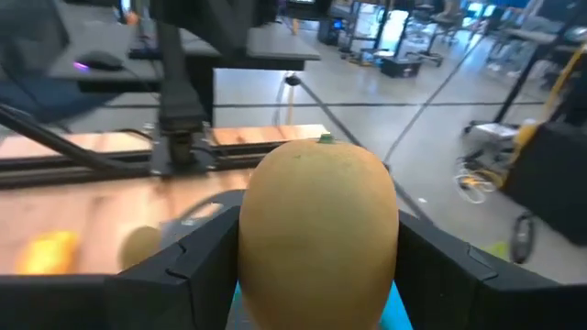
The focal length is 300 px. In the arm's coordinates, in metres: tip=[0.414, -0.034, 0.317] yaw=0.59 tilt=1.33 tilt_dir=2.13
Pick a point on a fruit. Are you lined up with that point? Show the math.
Fruit: pixel (318, 225)
Where the gripper would land if it went straight down: (319, 216)
Offset right in the picture: about -0.006 m
Offset up in the picture: about -0.025 m
Picture right, in the arm's axes = (cos(yaw), sin(yaw)) = (cos(0.59), sin(0.59)) = (0.831, 0.556)
Picture up, in the arm's axes = (-sin(yaw), cos(yaw)) = (-0.556, 0.831)
Move = offset right * picture right + offset up * picture up = -0.006 * (0.831, 0.556) + (-0.025) * (-0.556, 0.831) = (0.009, -0.024) m
New position = tip + move = (0.414, -0.034) + (0.009, -0.024) = (0.423, -0.058) m
Length of the move = sqrt(0.009^2 + (-0.024)^2) = 0.026 m
Lined up (within 0.02 m)? 0.026 >= 0.02, so no
